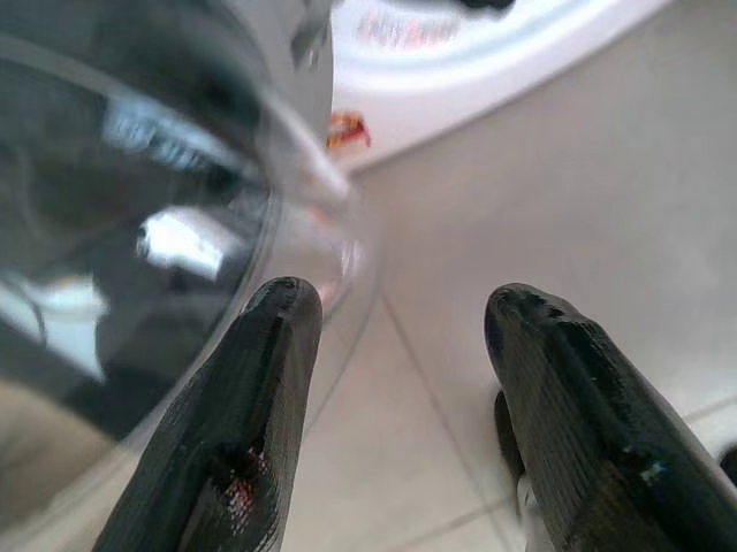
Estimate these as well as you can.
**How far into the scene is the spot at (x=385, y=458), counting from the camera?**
about 628 millimetres

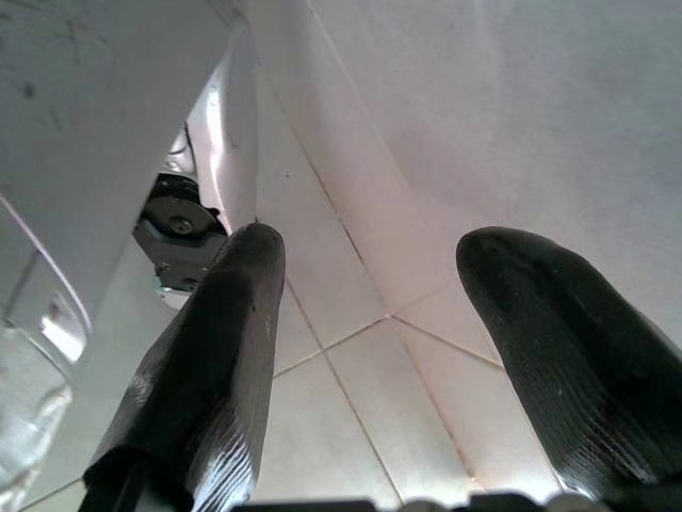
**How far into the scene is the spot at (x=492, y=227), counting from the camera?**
about 96 millimetres

